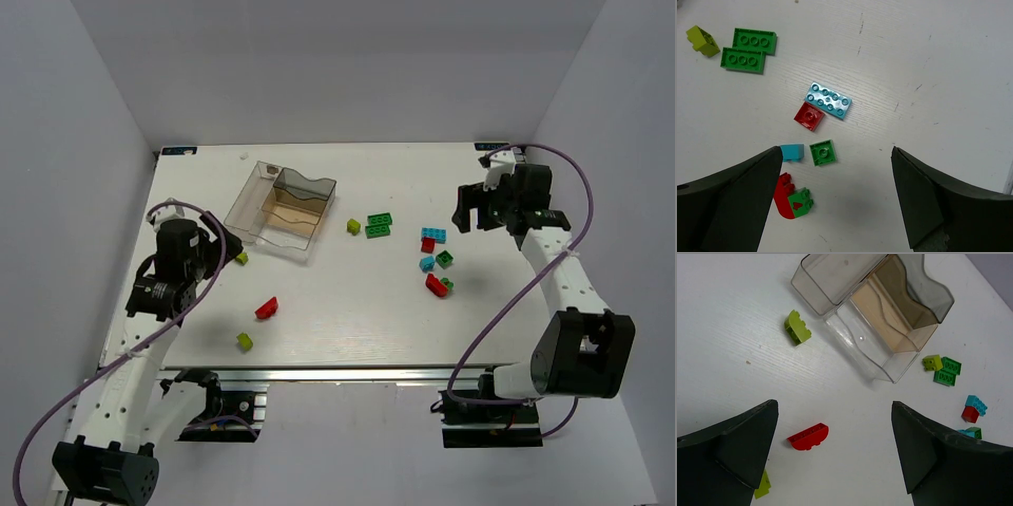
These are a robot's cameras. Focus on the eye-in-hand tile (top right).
**Question:** In the approach direction, what's the distance between the fingertips and the yellow-green brick located at column 702, row 41? (in cm) Answer in JSON.
**Answer:** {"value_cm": 20.4}

**Question:** In this image, is the red brick located at column 808, row 115 less than 10 centimeters from the tips of the fingers? Answer in JSON.
**Answer:** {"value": false}

**Question:** Does the yellow-green brick located at column 702, row 41 lie left or right of the jaws? Answer in JSON.
**Answer:** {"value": "left"}

